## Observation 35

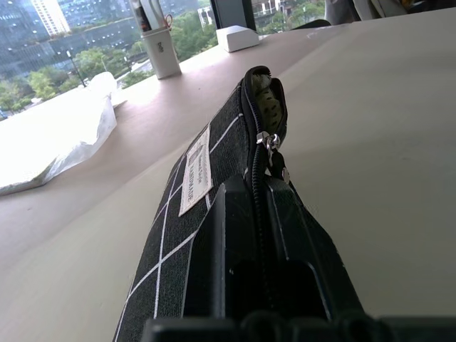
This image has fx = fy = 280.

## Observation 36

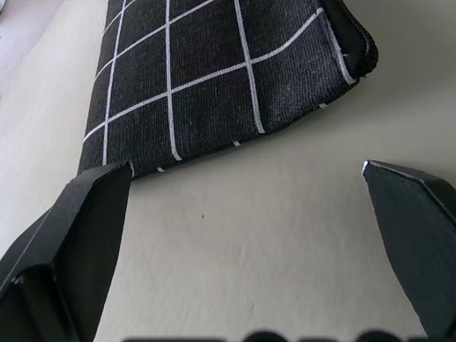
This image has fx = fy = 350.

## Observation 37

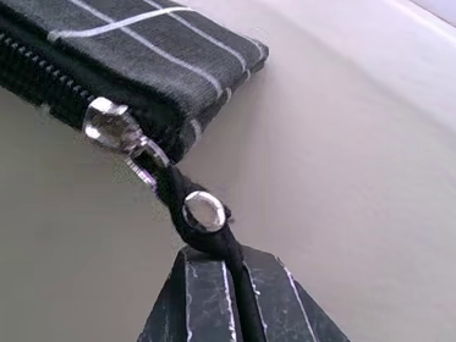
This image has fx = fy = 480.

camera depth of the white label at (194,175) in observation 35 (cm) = 14
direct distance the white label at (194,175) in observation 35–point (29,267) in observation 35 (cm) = 14
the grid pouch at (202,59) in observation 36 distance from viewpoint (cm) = 15
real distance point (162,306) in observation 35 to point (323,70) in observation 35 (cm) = 34
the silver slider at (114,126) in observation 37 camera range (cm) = 9
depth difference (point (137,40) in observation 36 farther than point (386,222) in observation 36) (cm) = 9
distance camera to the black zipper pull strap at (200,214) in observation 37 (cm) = 8
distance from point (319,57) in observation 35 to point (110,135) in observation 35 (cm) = 31
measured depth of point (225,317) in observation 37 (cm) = 6
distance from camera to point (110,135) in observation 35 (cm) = 36
